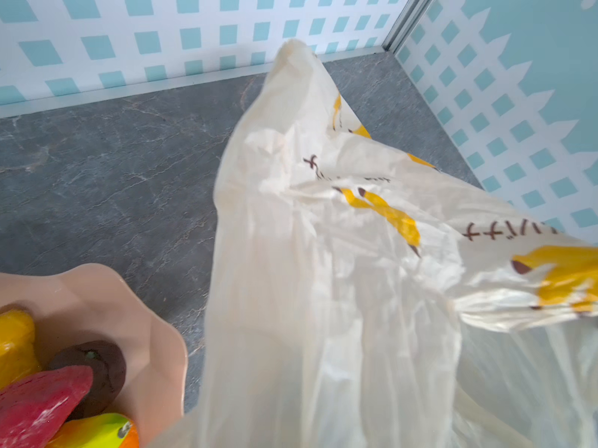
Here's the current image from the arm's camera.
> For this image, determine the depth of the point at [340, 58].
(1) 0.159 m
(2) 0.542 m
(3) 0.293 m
(2)
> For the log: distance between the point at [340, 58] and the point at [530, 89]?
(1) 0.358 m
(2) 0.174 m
(1)
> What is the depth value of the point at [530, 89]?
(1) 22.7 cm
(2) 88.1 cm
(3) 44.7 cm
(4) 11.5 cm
(3)
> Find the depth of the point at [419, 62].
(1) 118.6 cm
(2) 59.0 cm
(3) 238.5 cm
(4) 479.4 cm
(2)
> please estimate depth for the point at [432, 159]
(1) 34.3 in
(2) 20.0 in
(2)
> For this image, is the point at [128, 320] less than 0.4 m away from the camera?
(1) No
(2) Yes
(2)
